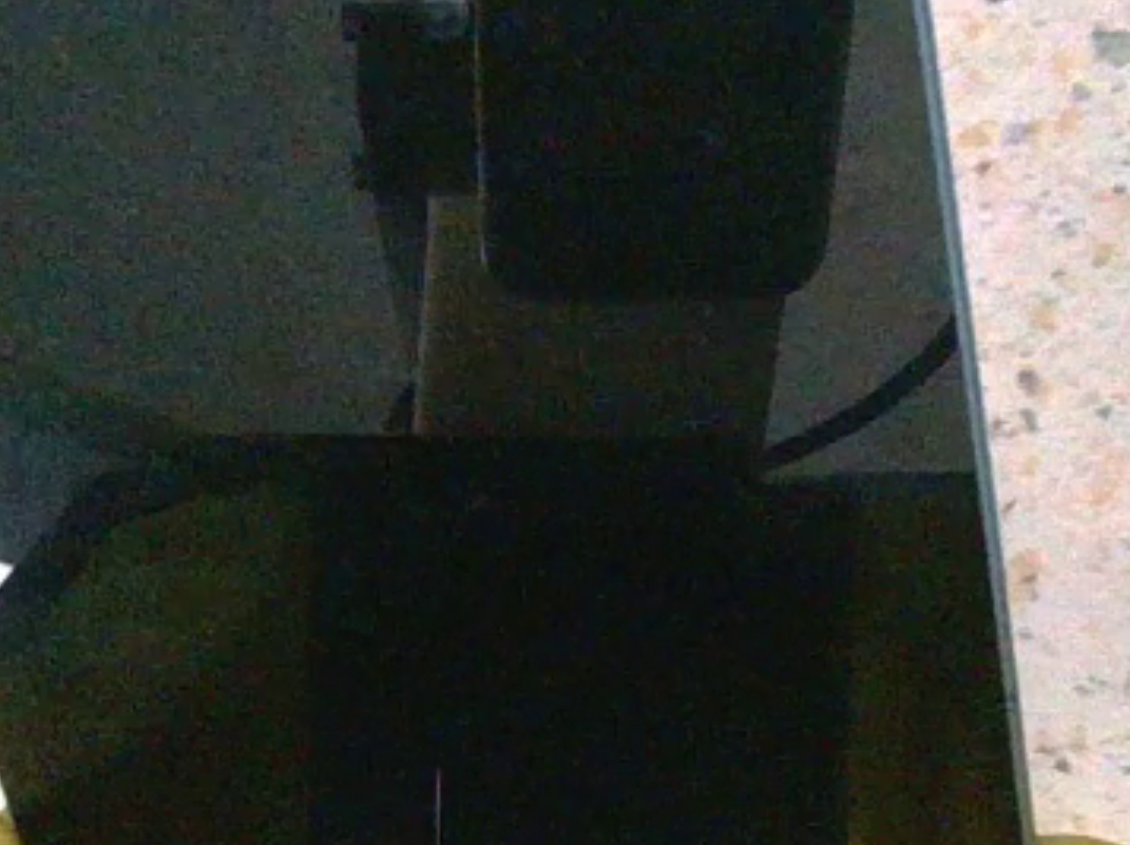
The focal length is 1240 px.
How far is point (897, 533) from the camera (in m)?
0.08
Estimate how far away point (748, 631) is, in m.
0.08
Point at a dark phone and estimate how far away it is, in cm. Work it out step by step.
Pixel: (659, 74)
Endpoints: (479, 107), (840, 107)
Size in the image = 840 − 479 = 361 px
Physical size ≈ 2.1 cm
Depth = focal length × physical size / size in the image = 1240 × 2.1 / 361 = 7.2 cm
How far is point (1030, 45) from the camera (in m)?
0.12
